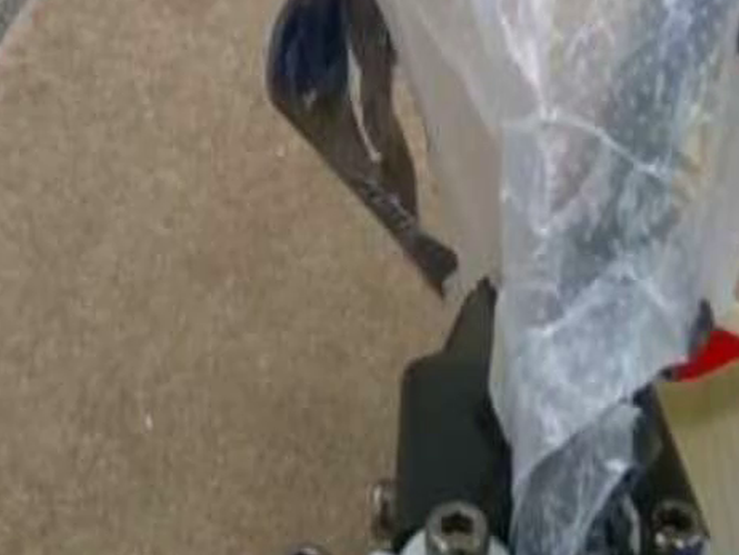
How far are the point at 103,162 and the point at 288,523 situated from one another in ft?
0.604

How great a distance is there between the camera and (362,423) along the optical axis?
422 mm

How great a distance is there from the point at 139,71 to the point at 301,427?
191 millimetres

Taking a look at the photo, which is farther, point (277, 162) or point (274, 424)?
point (277, 162)

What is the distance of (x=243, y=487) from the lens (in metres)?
0.394

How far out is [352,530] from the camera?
15.63 inches

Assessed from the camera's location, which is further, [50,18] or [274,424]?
[50,18]

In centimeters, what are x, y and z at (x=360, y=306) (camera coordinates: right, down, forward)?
(-0.4, 1.3, 45.2)

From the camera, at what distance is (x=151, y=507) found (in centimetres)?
38.1

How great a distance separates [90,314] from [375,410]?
151 mm

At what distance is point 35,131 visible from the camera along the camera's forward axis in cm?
45.1

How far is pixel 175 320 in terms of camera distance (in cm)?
42.1

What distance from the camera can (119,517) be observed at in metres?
0.377

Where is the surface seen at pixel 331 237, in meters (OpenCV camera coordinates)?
(-0.020, -0.017, 0.465)

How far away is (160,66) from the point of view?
48.4 cm

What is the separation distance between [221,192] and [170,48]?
0.082m

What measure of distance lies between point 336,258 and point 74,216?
14.1 centimetres

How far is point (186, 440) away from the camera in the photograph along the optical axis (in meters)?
0.397

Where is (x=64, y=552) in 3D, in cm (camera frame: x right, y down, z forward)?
(-13.9, 9.5, 36.7)

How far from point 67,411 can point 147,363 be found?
4.1cm
